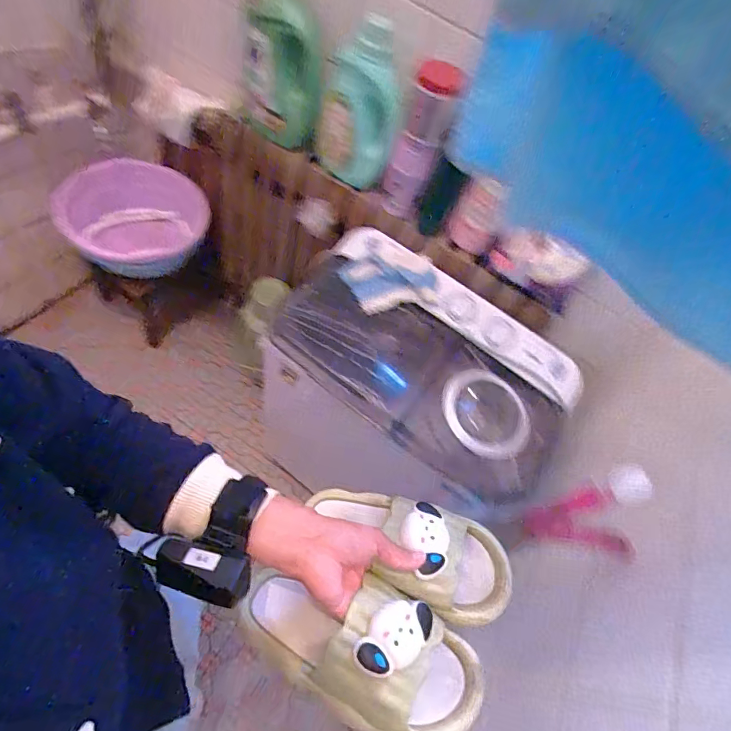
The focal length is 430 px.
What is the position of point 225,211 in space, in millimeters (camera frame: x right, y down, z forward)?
(-374, -412, 1149)

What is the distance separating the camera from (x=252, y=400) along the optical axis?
144.2cm

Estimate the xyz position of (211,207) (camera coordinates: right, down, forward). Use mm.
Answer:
(-420, -432, 1170)

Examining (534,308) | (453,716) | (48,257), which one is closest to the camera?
(453,716)

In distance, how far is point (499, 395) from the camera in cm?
81.0

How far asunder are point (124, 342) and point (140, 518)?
3.919 feet

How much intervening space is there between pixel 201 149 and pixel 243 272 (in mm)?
327

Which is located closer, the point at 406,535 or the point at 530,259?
the point at 406,535

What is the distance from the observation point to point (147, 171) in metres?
1.16

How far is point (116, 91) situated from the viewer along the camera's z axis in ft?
3.30

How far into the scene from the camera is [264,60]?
2.749ft

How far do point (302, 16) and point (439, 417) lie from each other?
73.4 cm

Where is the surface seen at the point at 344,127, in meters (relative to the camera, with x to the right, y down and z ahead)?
(-0.043, -0.478, 0.859)

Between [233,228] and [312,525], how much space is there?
102.1 centimetres

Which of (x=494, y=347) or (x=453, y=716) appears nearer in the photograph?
(x=453, y=716)

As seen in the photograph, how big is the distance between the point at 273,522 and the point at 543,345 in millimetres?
713

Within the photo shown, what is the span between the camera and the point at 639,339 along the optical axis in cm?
89.0

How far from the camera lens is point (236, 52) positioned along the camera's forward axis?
2.809 feet

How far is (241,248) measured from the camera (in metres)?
1.20

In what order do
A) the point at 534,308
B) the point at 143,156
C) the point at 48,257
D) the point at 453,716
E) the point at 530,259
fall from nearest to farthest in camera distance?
the point at 453,716 < the point at 530,259 < the point at 534,308 < the point at 143,156 < the point at 48,257

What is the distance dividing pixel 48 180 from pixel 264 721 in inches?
58.09

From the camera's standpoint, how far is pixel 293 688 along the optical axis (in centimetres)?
105.5

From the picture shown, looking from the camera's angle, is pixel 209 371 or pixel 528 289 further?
pixel 209 371
